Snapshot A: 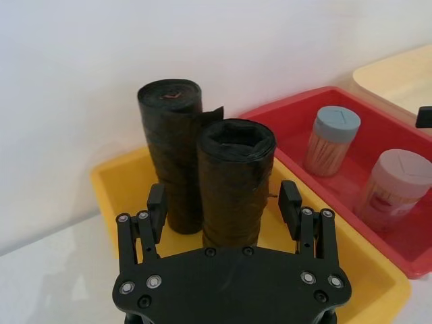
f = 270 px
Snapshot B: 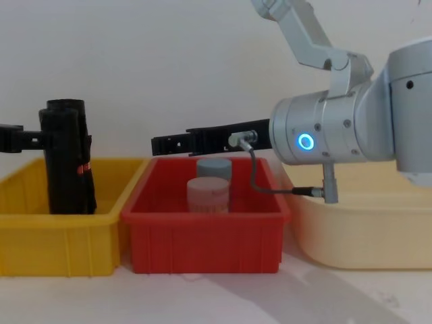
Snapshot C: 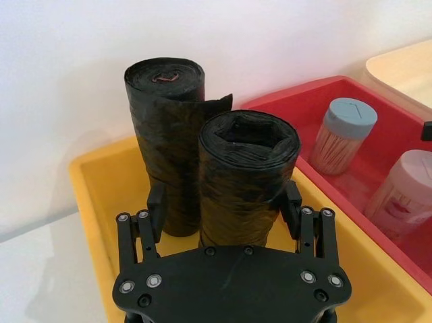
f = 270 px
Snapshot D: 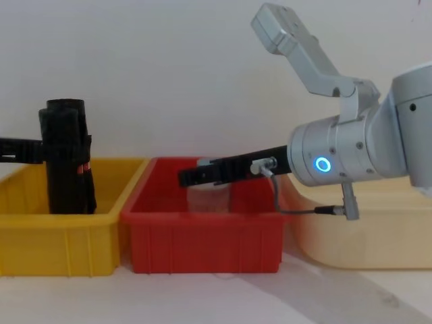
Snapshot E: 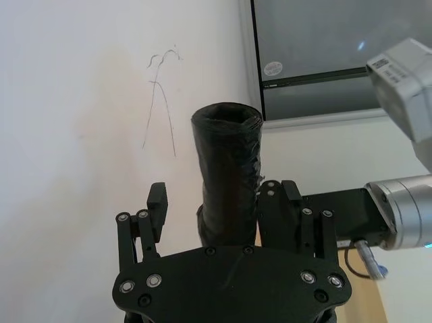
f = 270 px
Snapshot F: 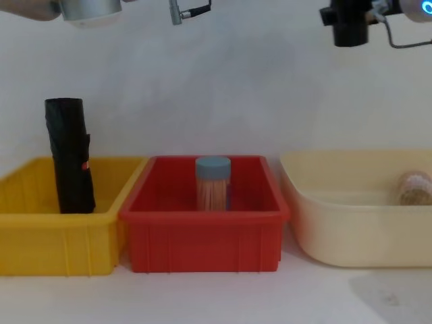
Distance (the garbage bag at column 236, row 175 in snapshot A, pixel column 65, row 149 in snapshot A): 198mm
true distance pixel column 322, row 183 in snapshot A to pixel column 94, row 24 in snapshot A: 312mm
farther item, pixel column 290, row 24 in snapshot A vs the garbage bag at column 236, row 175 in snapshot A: Pixel column 290, row 24 in snapshot A
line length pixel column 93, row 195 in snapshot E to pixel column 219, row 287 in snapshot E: 153mm
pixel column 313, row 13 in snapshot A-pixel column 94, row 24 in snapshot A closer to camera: Pixel column 94, row 24 in snapshot A
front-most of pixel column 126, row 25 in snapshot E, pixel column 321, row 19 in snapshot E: Pixel column 126, row 25 in snapshot E
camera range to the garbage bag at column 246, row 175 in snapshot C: 113mm
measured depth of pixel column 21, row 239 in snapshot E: 158mm
